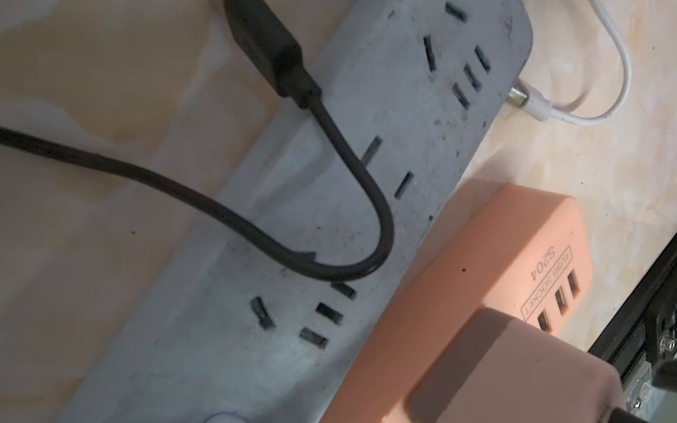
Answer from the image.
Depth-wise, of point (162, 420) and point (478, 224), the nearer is point (162, 420).
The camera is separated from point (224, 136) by 4.5 in.
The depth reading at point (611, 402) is 3.4 in.
